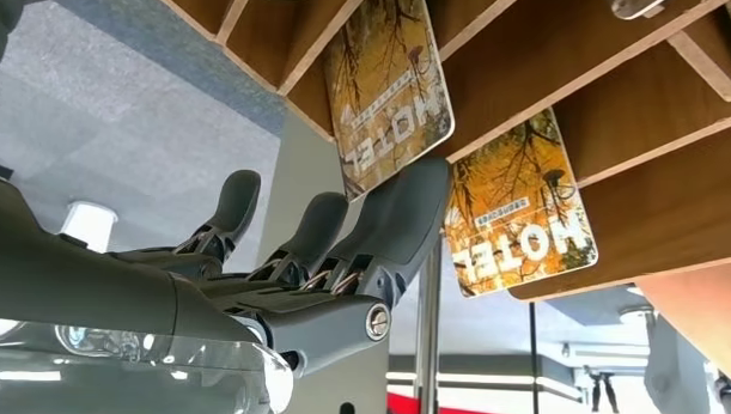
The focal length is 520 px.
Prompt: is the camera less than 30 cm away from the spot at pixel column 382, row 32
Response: yes

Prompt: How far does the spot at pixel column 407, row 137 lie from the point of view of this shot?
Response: 13.9 cm

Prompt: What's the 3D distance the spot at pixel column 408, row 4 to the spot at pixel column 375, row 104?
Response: 3.0 cm

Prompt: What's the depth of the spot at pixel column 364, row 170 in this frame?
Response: 15.7 cm

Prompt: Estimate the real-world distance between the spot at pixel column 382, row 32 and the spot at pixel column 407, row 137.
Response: 3.4 cm

